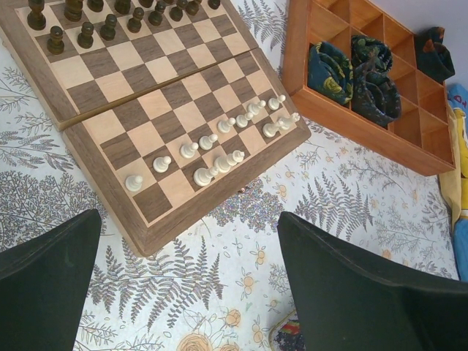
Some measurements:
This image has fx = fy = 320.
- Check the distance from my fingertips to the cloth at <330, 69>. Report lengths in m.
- About 0.377 m.
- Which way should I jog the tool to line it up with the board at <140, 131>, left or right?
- Should be left.
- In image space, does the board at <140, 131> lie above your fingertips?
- Yes.
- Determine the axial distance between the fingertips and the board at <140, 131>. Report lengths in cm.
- The board at <140, 131> is 16.5 cm ahead.
